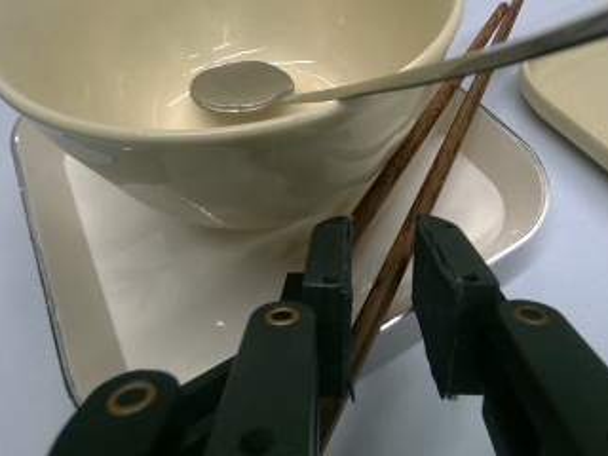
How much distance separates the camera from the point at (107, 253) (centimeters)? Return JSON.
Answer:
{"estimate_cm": 14.4}
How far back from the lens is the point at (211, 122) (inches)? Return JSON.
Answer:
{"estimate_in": 6.0}
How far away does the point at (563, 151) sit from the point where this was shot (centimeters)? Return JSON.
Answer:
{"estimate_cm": 15.2}
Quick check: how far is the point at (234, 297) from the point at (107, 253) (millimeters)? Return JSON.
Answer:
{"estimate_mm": 48}
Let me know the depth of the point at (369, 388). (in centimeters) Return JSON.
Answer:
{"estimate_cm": 11.4}
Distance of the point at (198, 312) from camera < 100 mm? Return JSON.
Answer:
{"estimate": false}
